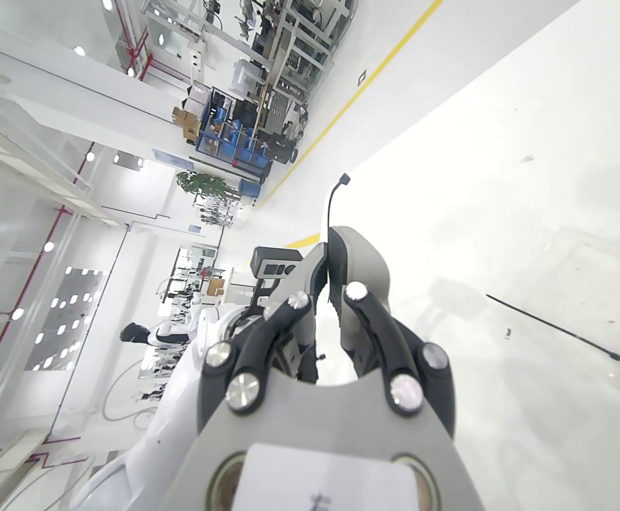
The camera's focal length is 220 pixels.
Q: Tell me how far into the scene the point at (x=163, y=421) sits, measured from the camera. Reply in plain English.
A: Approximately 0.32 meters.
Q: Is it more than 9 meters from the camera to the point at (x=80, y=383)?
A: nope
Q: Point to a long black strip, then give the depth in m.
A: (x=552, y=325), 0.21 meters
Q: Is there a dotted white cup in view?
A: nope
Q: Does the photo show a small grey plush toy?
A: nope
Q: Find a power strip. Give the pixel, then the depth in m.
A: The camera can't see the power strip from here.
